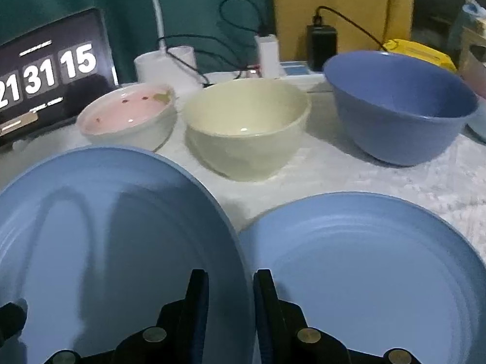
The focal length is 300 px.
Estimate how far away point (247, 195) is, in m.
0.27
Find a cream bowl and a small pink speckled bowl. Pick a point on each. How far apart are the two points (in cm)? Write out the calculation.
Cream bowl: at (245, 126), depth ≈ 32.9 cm
Small pink speckled bowl: at (120, 112), depth ≈ 36.5 cm
Difference in the image plane ≈ 16.3 cm
Depth difference = 36.5 - 32.9 = 3.6 cm
Straight-line distance = √(difference in the image plane² + depth difference²) = √(16.3² + 3.6²) = 16.7 cm
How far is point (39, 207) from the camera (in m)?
0.17
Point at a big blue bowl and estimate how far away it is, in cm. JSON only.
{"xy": [409, 93], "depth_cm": 29.5}
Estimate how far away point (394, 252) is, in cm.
18.9
